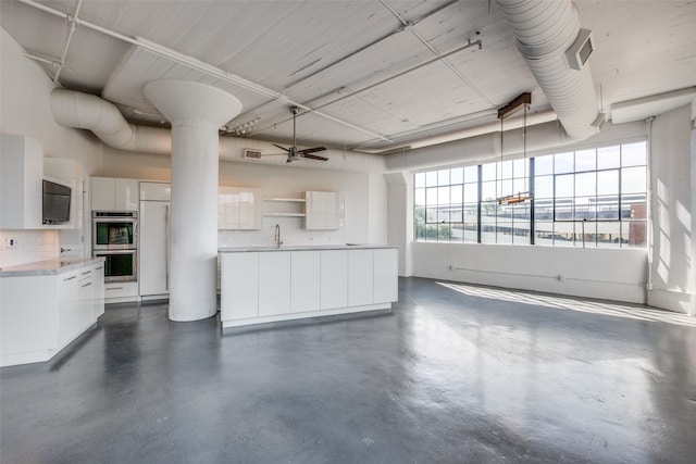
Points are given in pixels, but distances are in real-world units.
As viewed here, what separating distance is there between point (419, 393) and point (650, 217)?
6.00m

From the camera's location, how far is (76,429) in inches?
87.4

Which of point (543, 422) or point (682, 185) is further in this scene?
point (682, 185)

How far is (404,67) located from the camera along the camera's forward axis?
420 centimetres

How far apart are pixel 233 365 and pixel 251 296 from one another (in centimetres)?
138

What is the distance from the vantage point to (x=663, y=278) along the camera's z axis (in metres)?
5.69

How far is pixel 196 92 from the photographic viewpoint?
4484 mm

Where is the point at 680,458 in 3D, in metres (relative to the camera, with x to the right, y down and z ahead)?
(2.01, 1.37, 1.99)

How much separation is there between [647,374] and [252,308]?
14.6 ft

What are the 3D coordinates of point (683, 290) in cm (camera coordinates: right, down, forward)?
(553, 97, 544)

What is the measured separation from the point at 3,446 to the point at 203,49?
12.5ft

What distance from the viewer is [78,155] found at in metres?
5.28

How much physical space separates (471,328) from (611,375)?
5.38 feet

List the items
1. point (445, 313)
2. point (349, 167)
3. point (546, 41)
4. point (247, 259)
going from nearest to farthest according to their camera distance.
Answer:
point (546, 41) → point (247, 259) → point (445, 313) → point (349, 167)

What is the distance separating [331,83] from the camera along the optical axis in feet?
15.1

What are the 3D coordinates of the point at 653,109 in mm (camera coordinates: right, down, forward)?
(5017, -2021, 5426)

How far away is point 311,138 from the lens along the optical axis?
7496 mm

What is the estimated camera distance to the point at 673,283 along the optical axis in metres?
5.56

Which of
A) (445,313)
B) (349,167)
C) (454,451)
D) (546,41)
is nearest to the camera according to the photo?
(454,451)

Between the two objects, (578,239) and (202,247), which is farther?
(578,239)

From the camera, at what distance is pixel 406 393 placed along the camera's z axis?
2.74 m

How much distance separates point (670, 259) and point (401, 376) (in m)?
5.63

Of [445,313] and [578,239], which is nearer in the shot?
[445,313]
